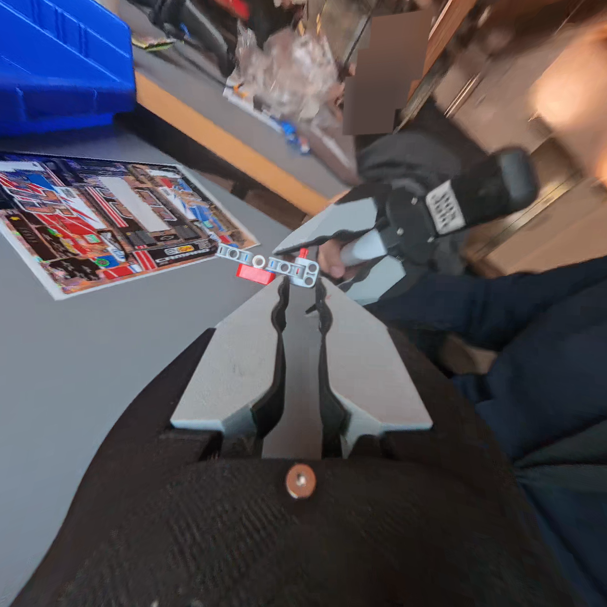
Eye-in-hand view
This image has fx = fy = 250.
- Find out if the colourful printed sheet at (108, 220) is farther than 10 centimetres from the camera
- Yes
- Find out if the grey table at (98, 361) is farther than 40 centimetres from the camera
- No
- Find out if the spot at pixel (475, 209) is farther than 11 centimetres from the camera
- Yes
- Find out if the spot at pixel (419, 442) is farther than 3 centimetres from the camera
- Yes
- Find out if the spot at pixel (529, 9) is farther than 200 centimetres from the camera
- Yes
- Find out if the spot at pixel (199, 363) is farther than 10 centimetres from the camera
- No
